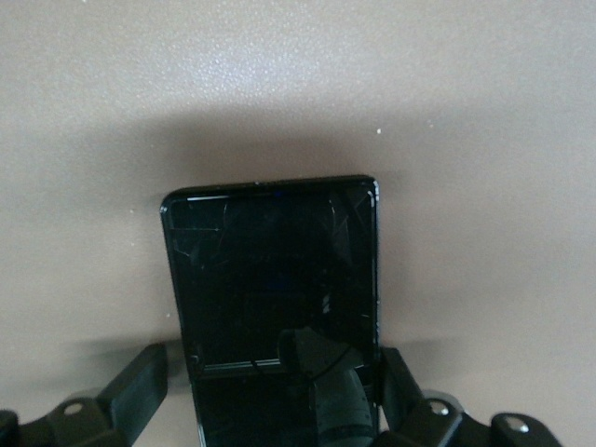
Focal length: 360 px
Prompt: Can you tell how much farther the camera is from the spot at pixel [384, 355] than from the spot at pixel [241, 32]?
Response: 1 in

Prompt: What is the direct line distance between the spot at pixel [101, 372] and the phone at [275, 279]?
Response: 3 in

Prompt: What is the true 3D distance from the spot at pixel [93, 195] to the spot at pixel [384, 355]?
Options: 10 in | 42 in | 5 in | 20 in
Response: 5 in

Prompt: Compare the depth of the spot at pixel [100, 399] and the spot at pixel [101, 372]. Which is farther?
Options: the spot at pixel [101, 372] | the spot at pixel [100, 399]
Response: the spot at pixel [101, 372]

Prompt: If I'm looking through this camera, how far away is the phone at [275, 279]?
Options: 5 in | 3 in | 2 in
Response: 5 in

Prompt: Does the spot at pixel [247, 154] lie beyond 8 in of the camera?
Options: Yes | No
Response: No

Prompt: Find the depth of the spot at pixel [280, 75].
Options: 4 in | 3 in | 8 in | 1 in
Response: 4 in

